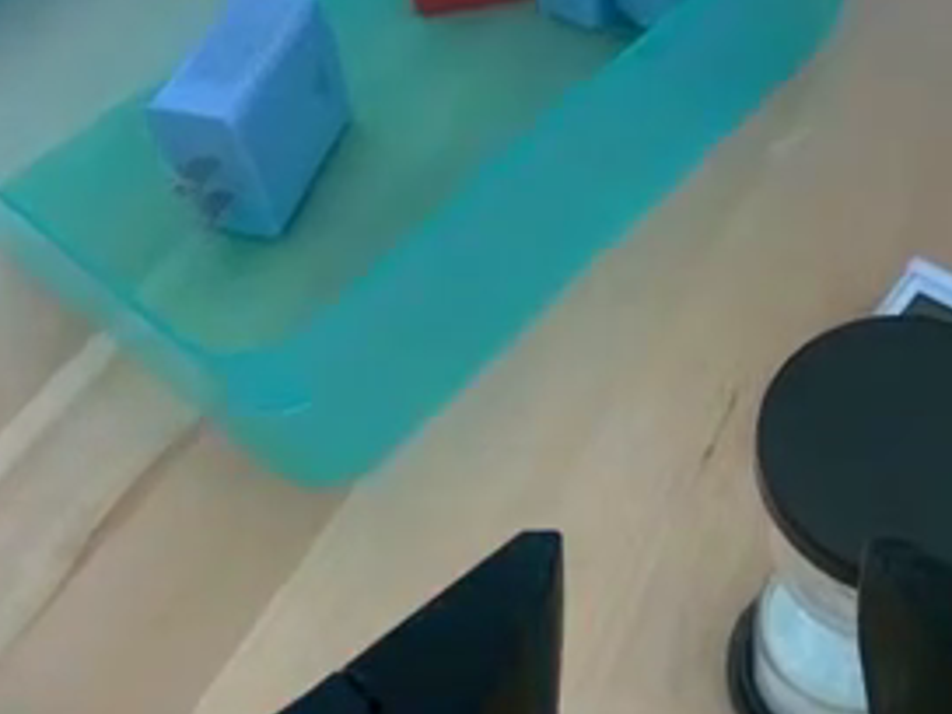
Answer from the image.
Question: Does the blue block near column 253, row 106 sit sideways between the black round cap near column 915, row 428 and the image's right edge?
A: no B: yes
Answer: A

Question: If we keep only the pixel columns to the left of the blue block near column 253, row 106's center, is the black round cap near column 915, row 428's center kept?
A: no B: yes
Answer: A

